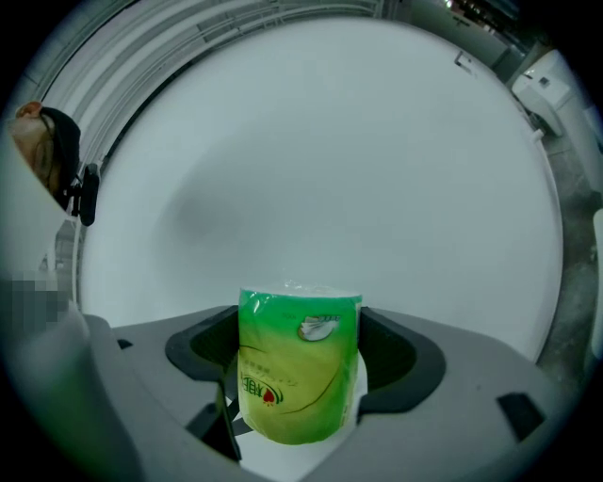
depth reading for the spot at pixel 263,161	181 millimeters.
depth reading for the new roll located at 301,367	52 millimeters.
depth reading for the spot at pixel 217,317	56 millimeters.
